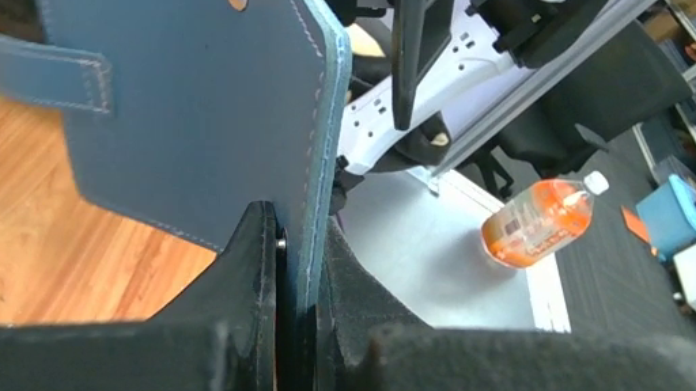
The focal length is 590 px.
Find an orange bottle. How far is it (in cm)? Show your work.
Location: (543, 220)
Opposite edges: (488, 253), (605, 179)
Apparent span = √((605 − 488)² + (253 − 179)²) = 138 px
True span ≈ 20.7 cm
Depth = focal length × true span ÷ apparent span = 590 × 20.7 ÷ 138 = 88.5 cm
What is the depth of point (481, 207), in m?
1.03
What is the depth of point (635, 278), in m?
3.31
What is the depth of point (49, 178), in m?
0.57
